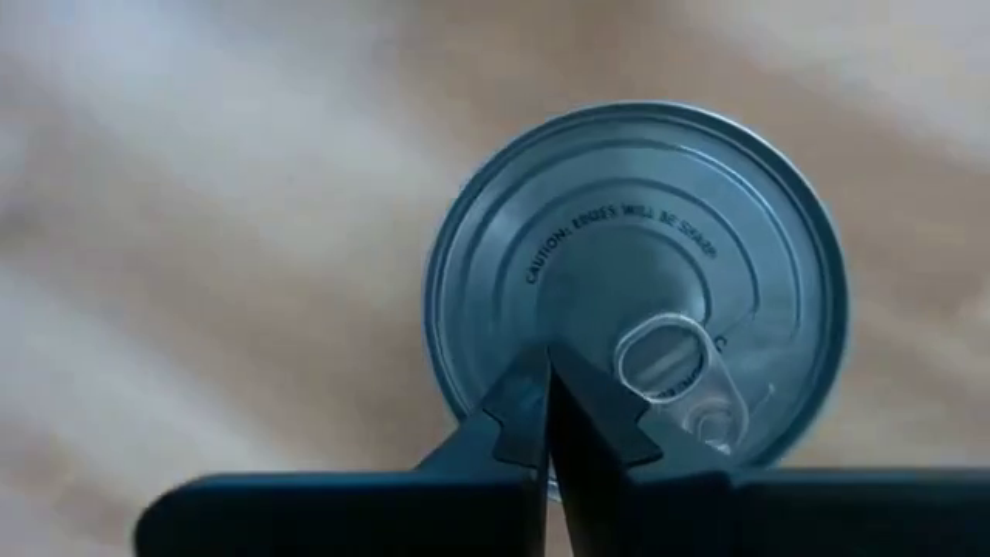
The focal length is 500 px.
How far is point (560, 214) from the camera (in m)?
0.120
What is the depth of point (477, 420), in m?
0.071
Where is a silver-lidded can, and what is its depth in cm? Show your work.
Position in the image: (638, 242)
Opposite edges: (438, 239), (849, 307)
Size in pixels = √((849 - 438)² + (307 - 239)²) = 417 px
Physical size ≈ 9.9 cm
Distance = focal length × physical size / size in pixels = 500 × 9.9 / 417 = 11.9 cm
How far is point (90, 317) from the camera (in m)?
0.137
